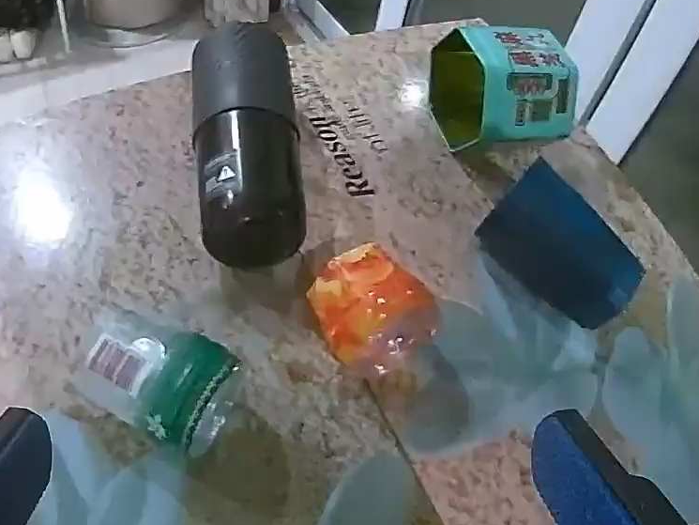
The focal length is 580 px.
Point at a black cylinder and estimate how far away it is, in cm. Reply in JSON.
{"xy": [252, 208], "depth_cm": 33.4}
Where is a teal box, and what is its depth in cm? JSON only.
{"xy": [497, 84], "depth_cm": 38.8}
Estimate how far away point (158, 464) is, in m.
0.304
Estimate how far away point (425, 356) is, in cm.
36.1
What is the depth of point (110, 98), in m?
0.460
